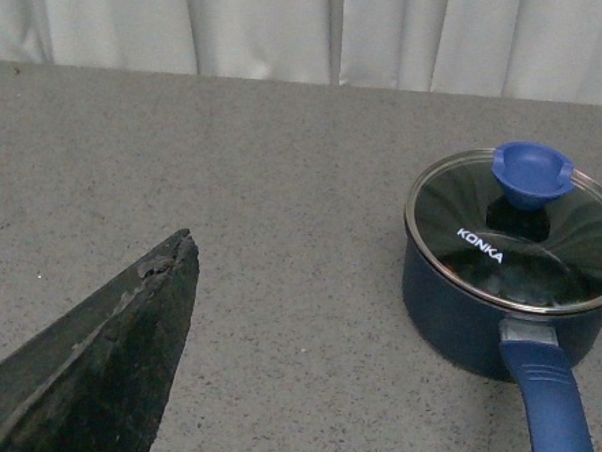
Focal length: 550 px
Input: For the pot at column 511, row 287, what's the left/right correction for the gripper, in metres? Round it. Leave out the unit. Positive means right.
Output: 0.08
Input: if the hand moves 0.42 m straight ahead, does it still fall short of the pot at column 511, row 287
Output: No
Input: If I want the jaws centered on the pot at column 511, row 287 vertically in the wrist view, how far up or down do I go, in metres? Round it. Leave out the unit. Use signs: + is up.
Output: -0.18
